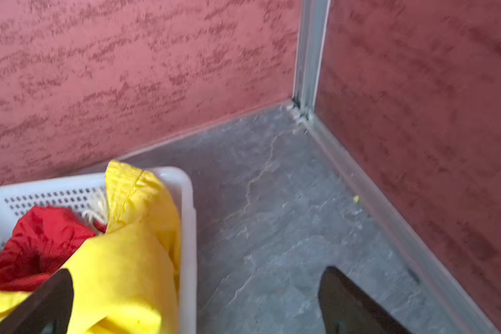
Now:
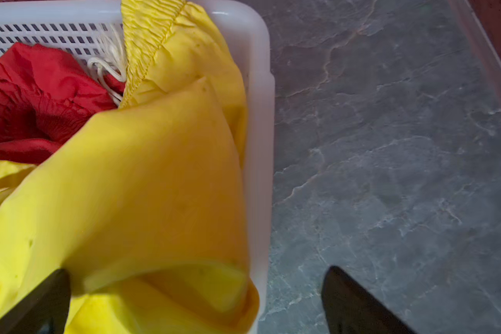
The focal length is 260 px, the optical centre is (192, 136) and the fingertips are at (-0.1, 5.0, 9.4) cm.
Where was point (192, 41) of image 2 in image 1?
[145, 194]
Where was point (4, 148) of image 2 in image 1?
[18, 283]
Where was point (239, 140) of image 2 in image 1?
[175, 252]
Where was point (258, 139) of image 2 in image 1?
[188, 248]
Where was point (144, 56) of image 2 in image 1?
[118, 206]
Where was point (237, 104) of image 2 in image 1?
[170, 229]
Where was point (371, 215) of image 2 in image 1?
[294, 304]
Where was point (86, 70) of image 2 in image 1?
[81, 219]
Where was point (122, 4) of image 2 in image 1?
[106, 177]
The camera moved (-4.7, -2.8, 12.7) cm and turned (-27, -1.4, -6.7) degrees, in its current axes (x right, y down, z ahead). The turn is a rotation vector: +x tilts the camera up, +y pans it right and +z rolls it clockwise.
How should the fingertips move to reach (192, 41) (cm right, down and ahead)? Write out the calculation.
Match in image 1: (145, 194)
Lens distortion: small
Without the rotation = (145, 194) rotated by (27, 1.4, 6.7) degrees = (152, 64)
Shift in x = 152 − 192 = -40 px
Pixels from centre = 152 − 192 = -40 px
Depth = (focal length × move right − pixels from centre × move ahead) ÷ shift = (260 × (-4.7) − (-40) × 12.7) ÷ (-40) = (-1222 − (-508)) ÷ (-40) = -714 ÷ (-40) = 17.9 cm
Right of the camera ≈ 0.0 cm
Down from the camera ≈ -6.1 cm
From the fingertips = (right, down, depth) − fingertips = (0.0, -6.1, 17.9) − (-0.1, 5.0, 9.4) = (0.1, -11.1, 8.5) cm
If I closed now, would that point be between the fingertips? no
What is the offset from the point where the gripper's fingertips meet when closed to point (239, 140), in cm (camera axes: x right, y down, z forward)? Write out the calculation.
Match in image 1: (175, 252)
Lens distortion: small
Without the rotation = (175, 252) rotated by (27, 1.4, 6.7) degrees = (177, 121)
Shift in x = 177 − 239 = -62 px
Pixels from centre = 177 − 192 = -15 px
Depth = (focal length × move right − pixels from centre × move ahead) ÷ shift = (260 × (-4.7) − (-15) × 12.7) ÷ (-62) = (-1222 − (-190.5)) ÷ (-62) = -1031.5 ÷ (-62) = 16.6 cm
Right of the camera = (x − centre x) × depth ÷ focal length = (239 − 192) × 16.6 ÷ 260 = 3.0 cm
Down from the camera = (y − centre y) × depth ÷ focal length = (140 − 136) × 16.6 ÷ 260 = 0.3 cm
From the fingertips = (right, down, depth) − fingertips = (3.0, 0.3, 16.6) − (-0.1, 5.0, 9.4) = (3.1, -4.7, 7.2) cm
If I closed now, would that point be between the fingertips? no
